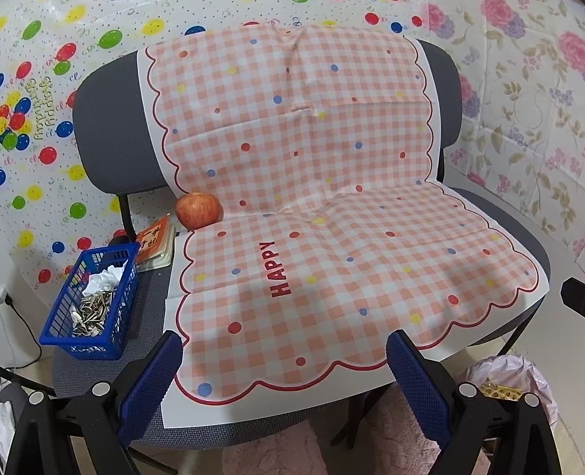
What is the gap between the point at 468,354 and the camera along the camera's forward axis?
0.648m

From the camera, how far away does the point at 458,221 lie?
41.9 cm

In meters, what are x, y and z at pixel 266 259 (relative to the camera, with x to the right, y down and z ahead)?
(-0.035, 0.030, 0.353)

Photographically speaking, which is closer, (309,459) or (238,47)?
(309,459)

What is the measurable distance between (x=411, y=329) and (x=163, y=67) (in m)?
0.534

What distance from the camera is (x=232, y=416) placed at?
19.1 centimetres

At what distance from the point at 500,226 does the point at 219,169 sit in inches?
21.08

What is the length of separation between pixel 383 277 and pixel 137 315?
31.3cm

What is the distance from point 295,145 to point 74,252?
0.621 m

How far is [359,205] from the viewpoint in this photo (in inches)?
18.26

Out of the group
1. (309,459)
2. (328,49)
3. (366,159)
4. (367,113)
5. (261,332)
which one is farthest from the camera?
(366,159)

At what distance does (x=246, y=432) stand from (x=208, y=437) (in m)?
0.036

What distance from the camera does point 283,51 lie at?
1.209ft

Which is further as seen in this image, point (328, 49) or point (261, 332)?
point (328, 49)

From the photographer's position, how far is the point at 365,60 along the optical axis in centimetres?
41.8

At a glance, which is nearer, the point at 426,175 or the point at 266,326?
the point at 266,326

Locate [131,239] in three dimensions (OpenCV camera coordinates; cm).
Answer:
(-32.0, -0.3, 45.7)

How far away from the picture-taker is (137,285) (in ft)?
1.085

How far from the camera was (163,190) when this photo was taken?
57.1 cm

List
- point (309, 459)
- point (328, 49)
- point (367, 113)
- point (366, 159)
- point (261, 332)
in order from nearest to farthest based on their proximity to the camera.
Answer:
point (261, 332) → point (309, 459) → point (328, 49) → point (367, 113) → point (366, 159)

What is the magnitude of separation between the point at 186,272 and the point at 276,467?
31.7cm

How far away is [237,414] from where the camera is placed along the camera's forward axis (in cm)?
19.2

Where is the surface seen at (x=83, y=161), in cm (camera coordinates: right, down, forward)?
(-38.0, -15.1, 36.0)
